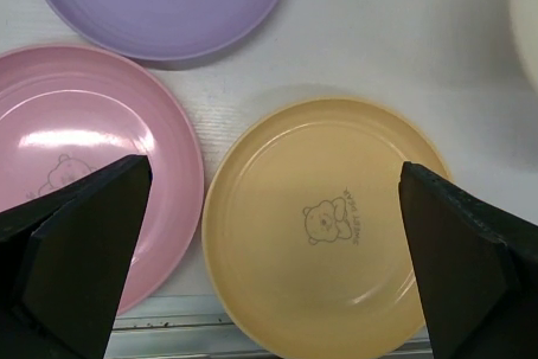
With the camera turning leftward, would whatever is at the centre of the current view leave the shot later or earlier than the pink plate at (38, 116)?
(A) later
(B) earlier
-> (B) earlier
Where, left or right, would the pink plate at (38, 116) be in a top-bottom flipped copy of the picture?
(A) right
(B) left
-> (B) left
